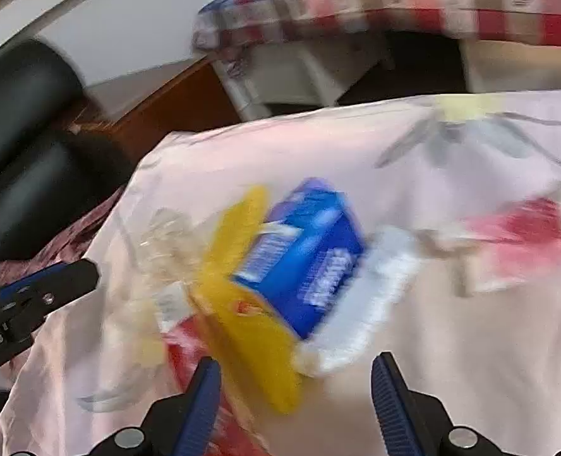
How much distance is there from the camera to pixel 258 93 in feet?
4.89

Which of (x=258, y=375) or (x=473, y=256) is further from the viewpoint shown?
(x=473, y=256)

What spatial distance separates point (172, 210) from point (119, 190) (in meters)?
0.38

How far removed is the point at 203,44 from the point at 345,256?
1308mm

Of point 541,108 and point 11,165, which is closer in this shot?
point 541,108

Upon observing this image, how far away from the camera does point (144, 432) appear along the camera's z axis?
0.246 ft

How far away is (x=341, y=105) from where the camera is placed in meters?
1.37

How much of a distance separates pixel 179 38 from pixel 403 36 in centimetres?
86.3

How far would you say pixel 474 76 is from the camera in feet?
2.80

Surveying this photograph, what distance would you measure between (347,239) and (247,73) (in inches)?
53.39

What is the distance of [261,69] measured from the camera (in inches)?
53.25

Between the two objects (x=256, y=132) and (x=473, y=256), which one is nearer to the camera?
(x=473, y=256)

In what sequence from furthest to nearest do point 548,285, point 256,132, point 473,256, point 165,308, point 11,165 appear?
point 11,165 → point 256,132 → point 165,308 → point 473,256 → point 548,285

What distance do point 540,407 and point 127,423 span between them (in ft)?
0.80

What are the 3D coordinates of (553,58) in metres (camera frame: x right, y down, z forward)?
(0.598, -0.398, 0.651)

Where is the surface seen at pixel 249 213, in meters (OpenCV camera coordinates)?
(-0.021, -0.010, 0.268)

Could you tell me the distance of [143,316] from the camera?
29.2 cm

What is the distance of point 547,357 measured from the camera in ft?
0.49

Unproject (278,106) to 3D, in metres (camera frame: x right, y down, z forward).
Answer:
(-0.011, -0.486, 1.504)

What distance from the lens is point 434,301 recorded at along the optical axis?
201mm

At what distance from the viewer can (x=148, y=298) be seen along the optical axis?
0.997ft

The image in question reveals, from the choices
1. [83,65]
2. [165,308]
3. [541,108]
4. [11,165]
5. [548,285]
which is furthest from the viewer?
[83,65]

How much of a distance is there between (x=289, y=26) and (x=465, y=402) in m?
1.14
